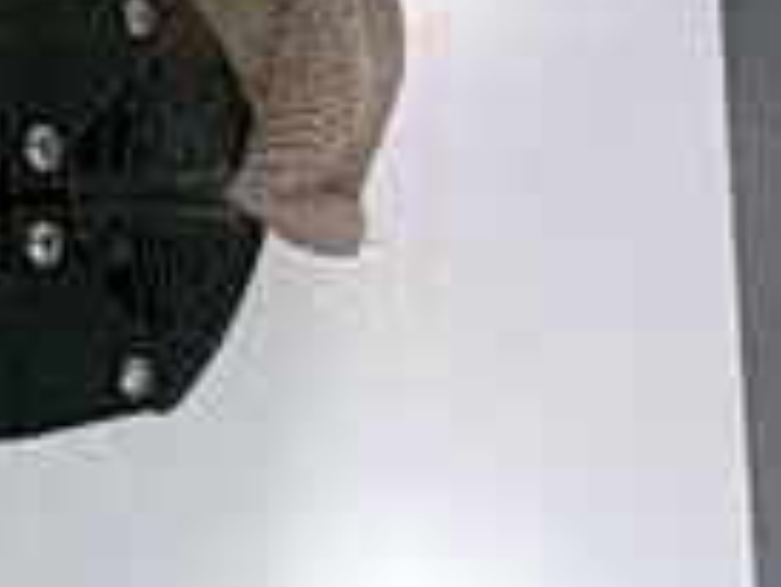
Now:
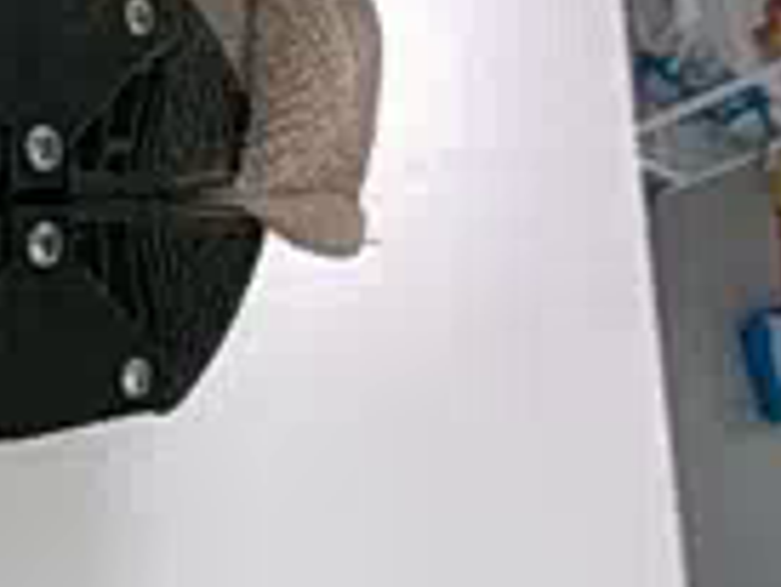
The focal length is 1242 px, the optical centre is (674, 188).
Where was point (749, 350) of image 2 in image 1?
out of view
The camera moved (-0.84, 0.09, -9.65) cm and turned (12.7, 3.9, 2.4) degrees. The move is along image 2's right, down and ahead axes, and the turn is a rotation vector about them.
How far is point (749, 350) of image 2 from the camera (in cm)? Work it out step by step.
Same point in image 1: out of view, so can't triangulate
Depth ~ 241.3 cm
